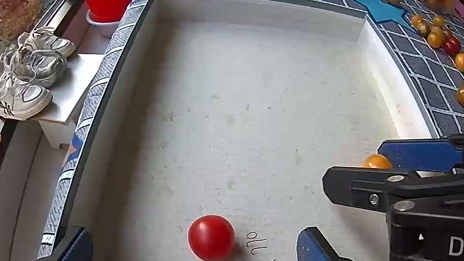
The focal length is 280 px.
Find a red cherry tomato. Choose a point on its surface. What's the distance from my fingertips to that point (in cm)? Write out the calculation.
Where the fingertips would meet: at (193, 224), depth ≈ 13.1 cm
Red cherry tomato: at (209, 234), depth ≈ 11.6 cm
Forward = object depth − fingertip depth = 11.6 − 13.1 = -1.5 cm
Right of the fingertips ≈ 0.7 cm
Down from the fingertips ≈ 0.0 cm
Distance = √(forward² + right² + down²) = √((-1.5)² + 0.7² + 0.0²) = 1.7 cm
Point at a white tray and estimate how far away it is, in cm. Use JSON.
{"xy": [227, 111], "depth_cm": 18.0}
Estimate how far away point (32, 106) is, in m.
0.642
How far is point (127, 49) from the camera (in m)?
0.173
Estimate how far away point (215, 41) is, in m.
0.226
